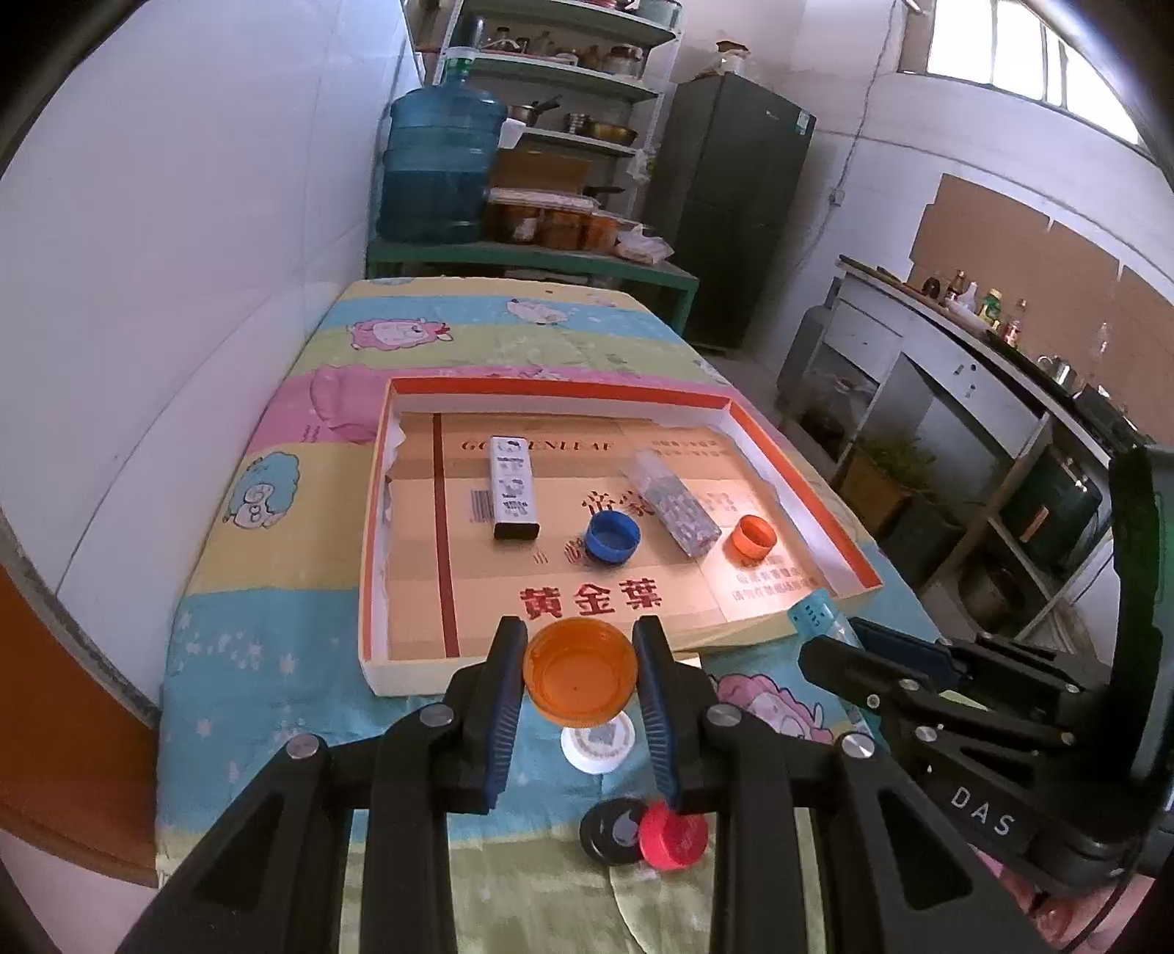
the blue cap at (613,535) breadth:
3 cm
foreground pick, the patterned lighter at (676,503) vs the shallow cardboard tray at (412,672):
The shallow cardboard tray
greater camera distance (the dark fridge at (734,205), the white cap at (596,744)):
The dark fridge
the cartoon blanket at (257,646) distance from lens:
16 cm
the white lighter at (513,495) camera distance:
25 cm
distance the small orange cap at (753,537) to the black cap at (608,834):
21 cm
